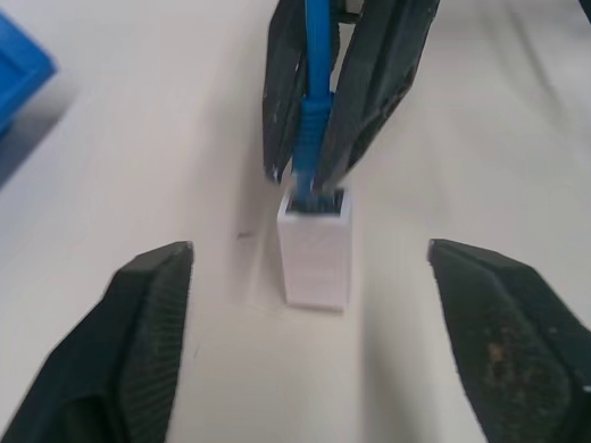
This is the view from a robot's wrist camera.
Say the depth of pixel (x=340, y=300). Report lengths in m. 0.142 m
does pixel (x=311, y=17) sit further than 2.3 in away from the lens Yep
